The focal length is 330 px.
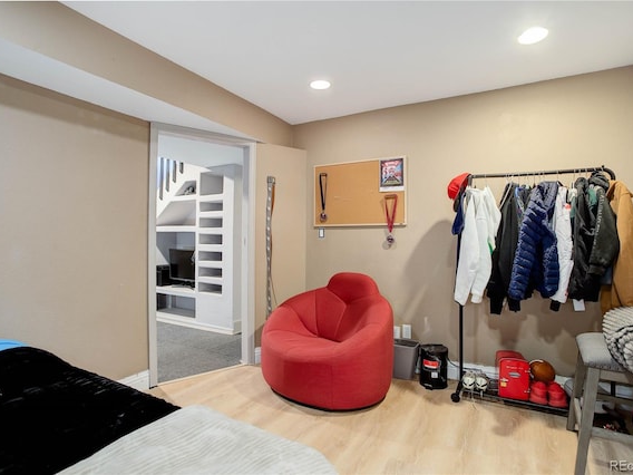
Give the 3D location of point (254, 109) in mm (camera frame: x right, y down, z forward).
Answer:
(-583, -1211, 3183)

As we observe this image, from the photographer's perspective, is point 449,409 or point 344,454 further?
point 449,409

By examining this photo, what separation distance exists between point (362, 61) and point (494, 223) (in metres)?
1.50

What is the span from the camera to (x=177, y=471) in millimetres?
872

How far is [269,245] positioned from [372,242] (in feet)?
3.40

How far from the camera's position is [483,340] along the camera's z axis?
2.80 m

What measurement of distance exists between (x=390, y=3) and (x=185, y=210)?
15.3 ft

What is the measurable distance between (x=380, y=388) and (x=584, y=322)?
1613mm

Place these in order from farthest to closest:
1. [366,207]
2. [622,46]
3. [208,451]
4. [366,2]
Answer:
[366,207]
[622,46]
[366,2]
[208,451]

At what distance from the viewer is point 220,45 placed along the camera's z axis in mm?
2174

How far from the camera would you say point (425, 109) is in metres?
3.04

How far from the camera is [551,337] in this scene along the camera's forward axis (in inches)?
100

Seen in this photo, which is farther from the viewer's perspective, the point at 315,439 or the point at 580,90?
the point at 580,90

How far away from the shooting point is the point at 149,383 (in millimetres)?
2700

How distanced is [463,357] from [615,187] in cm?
163

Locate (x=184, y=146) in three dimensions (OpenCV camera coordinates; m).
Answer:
(-1.39, -0.96, 3.56)

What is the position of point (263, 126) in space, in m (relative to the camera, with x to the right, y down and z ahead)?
(-0.52, -1.10, 3.31)

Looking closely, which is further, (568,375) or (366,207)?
(366,207)

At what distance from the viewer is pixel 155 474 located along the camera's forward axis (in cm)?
86

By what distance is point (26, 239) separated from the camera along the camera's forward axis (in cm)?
206

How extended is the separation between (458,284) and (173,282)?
4710 millimetres

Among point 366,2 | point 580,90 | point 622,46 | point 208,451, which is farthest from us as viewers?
point 580,90

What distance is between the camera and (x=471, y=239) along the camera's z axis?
2384mm
